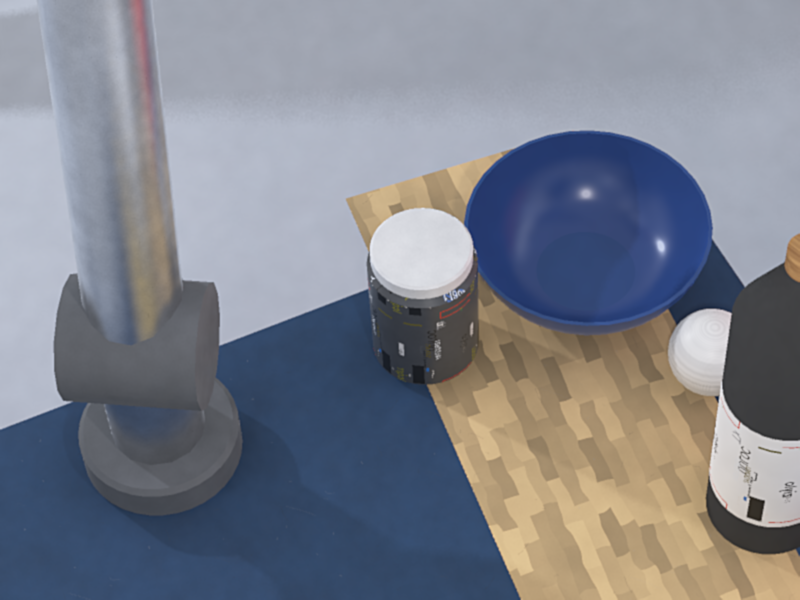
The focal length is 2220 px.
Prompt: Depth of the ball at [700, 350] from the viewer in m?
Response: Somewhere near 1.67 metres.

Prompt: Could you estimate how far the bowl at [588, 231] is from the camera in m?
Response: Maybe 1.82 metres.

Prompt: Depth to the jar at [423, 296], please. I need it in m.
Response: The depth is 1.64 metres.

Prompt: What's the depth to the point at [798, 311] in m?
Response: The point at [798, 311] sits about 1.43 metres away.

